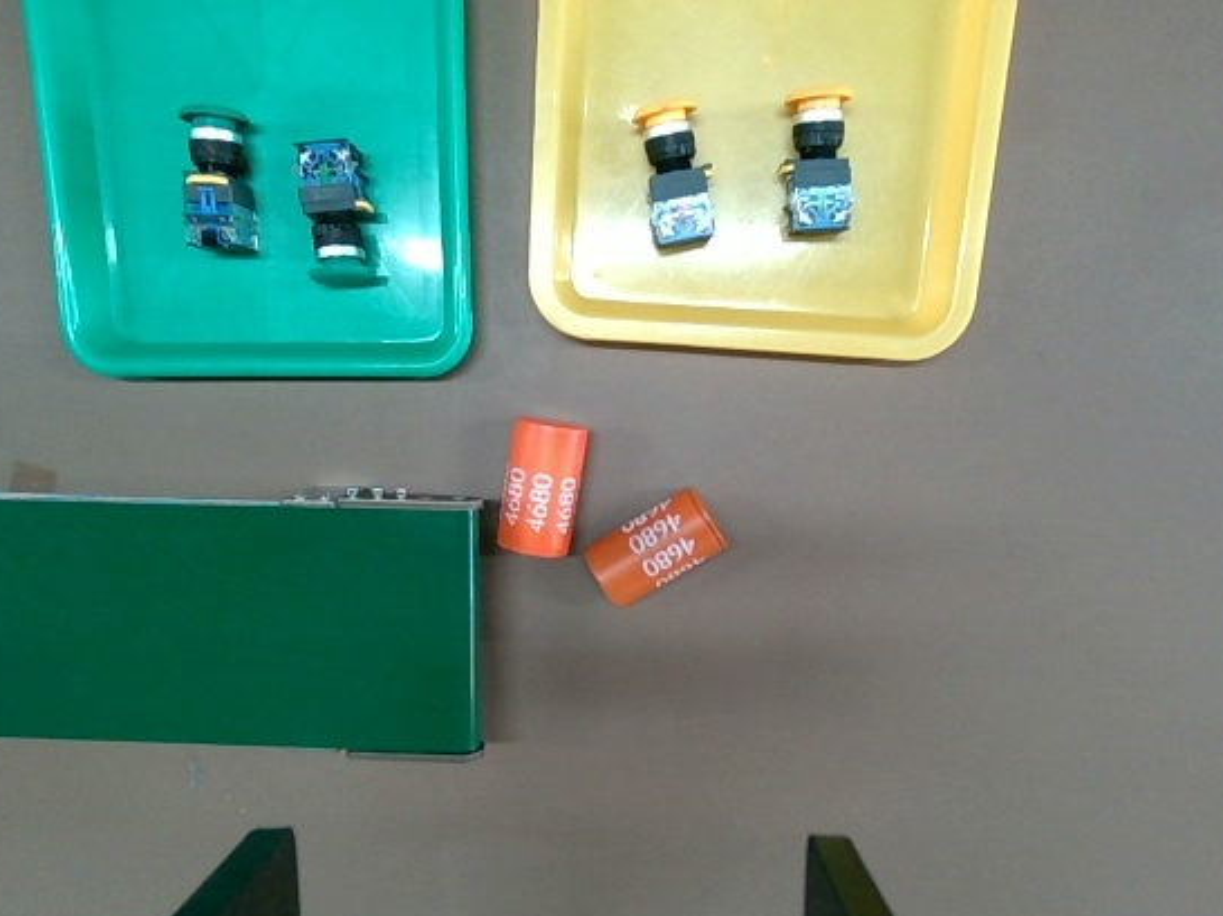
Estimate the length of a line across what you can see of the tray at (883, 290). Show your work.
Real span ≈ 26.8 cm
Opposite edges: (533, 161), (991, 182)
Apparent span = √((991 - 533)² + (182 - 161)²) = 458 px
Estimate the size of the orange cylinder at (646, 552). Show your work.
Real span ≈ 8.0 cm
Opposite edges: (599, 580), (711, 515)
Apparent span = √((711 - 599)² + (580 - 515)²) = 129 px
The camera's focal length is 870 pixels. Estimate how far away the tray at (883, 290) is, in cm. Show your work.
Distance = focal length · real span / apparent span = 870 · 26.8 / 458 = 50.9 cm
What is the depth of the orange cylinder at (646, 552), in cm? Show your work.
Distance = focal length · real span / apparent span = 870 · 8.0 / 129 = 54.0 cm
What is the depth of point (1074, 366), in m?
0.54
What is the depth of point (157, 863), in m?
0.62
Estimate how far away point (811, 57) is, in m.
0.51
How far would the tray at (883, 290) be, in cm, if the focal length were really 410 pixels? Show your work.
Distance = focal length · real span / apparent span = 410 · 26.8 / 458 = 24.0 cm
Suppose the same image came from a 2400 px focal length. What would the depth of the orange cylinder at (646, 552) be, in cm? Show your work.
Distance = focal length · real span / apparent span = 2400 · 8.0 / 129 = 148.8 cm
